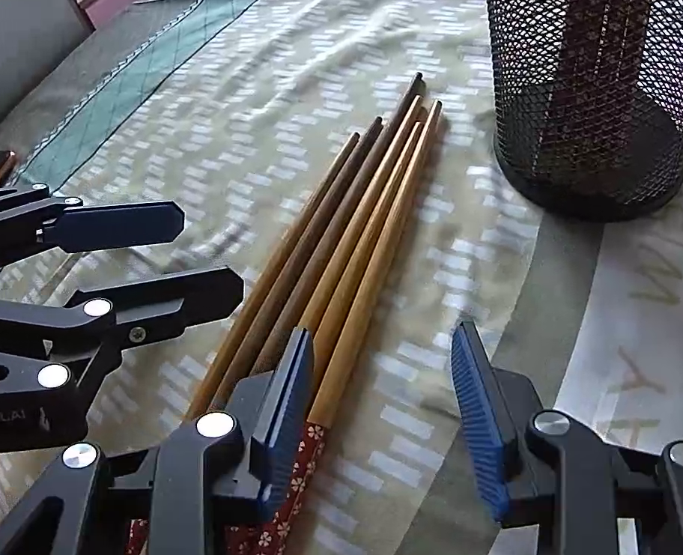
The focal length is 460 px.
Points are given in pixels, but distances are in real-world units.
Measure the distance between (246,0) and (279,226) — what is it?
0.906ft

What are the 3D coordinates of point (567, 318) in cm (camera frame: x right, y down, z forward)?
(6.9, 1.4, 13.0)

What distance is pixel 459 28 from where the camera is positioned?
23.4 centimetres

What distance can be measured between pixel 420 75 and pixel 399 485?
7.39 inches

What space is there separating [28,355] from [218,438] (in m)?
0.068

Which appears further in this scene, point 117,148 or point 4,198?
point 117,148

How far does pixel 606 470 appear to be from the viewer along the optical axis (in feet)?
0.210

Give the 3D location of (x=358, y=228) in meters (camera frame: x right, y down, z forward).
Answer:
(0.006, -0.018, 0.170)

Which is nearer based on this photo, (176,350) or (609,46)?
(609,46)

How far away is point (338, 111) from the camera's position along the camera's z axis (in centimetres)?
21.8

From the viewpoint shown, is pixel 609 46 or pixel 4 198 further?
pixel 4 198

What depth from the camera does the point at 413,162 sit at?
0.177 meters

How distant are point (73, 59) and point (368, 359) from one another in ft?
1.638

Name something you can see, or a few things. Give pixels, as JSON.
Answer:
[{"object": "mesh holder", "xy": [602, 68]}]

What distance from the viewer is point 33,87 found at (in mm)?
459

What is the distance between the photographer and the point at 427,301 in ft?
0.491

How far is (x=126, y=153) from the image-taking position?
25.8cm

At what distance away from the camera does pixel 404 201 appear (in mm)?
169
